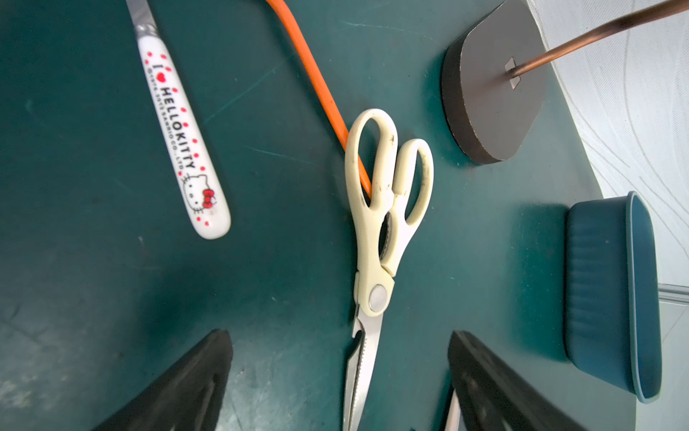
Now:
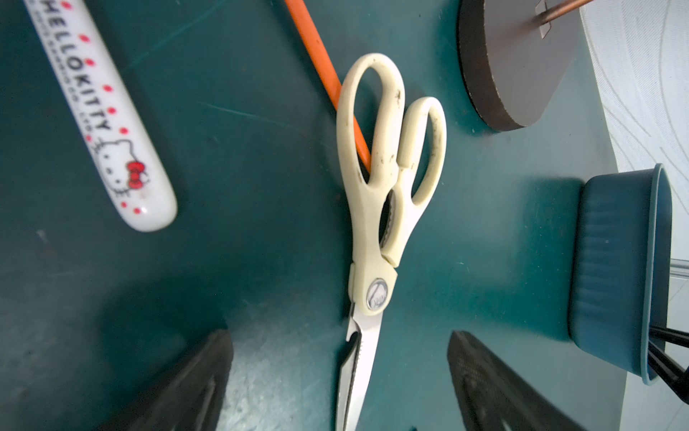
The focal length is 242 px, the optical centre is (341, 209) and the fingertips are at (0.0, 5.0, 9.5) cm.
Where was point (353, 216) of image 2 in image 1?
[357, 233]
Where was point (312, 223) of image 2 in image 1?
[325, 237]
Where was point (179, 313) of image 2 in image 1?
[225, 304]
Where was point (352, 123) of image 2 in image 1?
[356, 161]
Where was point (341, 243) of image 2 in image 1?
[348, 255]
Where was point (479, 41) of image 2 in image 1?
[457, 94]
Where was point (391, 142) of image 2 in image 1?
[387, 175]
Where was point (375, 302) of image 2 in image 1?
[376, 305]
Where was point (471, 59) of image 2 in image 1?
[452, 108]
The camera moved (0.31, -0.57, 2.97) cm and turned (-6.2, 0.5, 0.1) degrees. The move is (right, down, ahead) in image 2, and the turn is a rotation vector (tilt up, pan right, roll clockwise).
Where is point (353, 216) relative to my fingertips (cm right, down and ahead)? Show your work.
In image 1: (357, 233)
Lens distortion: small, but non-square pixels can throw off triangulation
Depth by eye ≈ 11.5 cm
Right of the camera = (x − centre x) × depth ÷ focal length = (353 − 341) × 11.5 ÷ 242 = 0.6 cm
Down from the camera = (y − centre y) × depth ÷ focal length = (216 − 209) × 11.5 ÷ 242 = 0.3 cm
From the fingertips = (right, down, depth) − fingertips = (0.6, 0.3, 11.5) − (0.0, 5.0, 9.5) = (0.6, -4.7, 2.0) cm
Is that point where the fingertips would close? no
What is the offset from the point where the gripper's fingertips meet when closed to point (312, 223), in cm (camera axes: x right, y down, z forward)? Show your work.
In image 1: (325, 237)
Lens distortion: small
Without the rotation = (325, 237) rotated by (6.2, -0.5, -0.1) degrees = (323, 211)
Parallax in y = 211 − 223 = -12 px
Pixels from centre = 211 − 209 = 2 px
Depth = (focal length × move down − pixels from centre × move ahead) ÷ parallax = (242 × (-0.57) − 2 × 2.97) ÷ (-12) = (-137.94 − 5.94) ÷ (-12) = -143.88 ÷ (-12) = 12.0 cm
Right of the camera = (x − centre x) × depth ÷ focal length = (312 − 341) × 12.0 ÷ 242 = -1.4 cm
Down from the camera = (y − centre y) × depth ÷ focal length = (223 − 209) × 12.0 ÷ 242 = 0.7 cm
From the fingertips = (right, down, depth) − fingertips = (-1.4, 0.7, 12.0) − (0.0, 5.0, 9.5) = (-1.4, -4.3, 2.5) cm
Is that point where the fingertips would close? no
